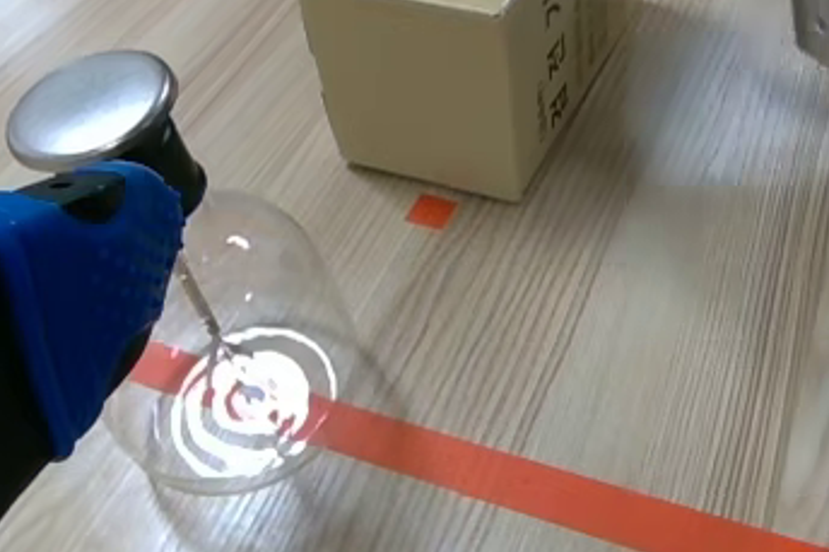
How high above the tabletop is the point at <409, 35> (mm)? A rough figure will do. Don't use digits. eighty-four millimetres
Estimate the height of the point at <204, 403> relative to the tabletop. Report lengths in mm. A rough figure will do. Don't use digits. fifty-three millimetres
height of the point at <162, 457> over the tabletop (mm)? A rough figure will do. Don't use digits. thirty-three millimetres
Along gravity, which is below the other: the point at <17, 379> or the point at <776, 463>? the point at <776, 463>
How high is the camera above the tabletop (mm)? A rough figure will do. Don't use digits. three hundred ten millimetres
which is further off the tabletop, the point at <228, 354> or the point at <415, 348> the point at <228, 354>
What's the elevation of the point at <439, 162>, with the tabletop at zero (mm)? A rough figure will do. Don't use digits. sixteen millimetres
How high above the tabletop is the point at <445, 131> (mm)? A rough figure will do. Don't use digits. thirty-six millimetres
